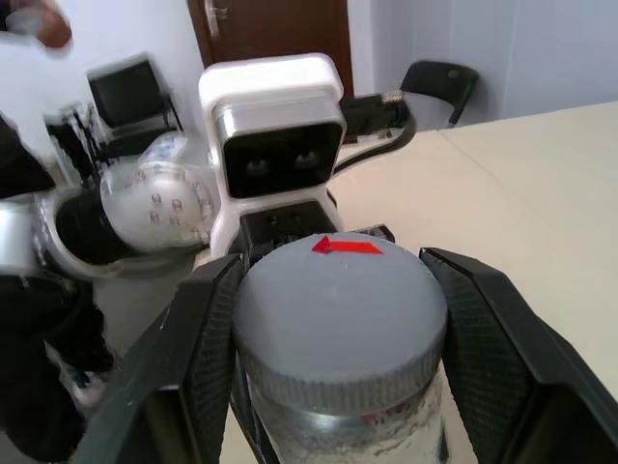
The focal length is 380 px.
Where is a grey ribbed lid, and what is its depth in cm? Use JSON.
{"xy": [340, 331], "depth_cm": 7.6}
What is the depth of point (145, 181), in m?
0.215
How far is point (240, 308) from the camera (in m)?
0.086
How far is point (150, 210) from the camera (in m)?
0.221
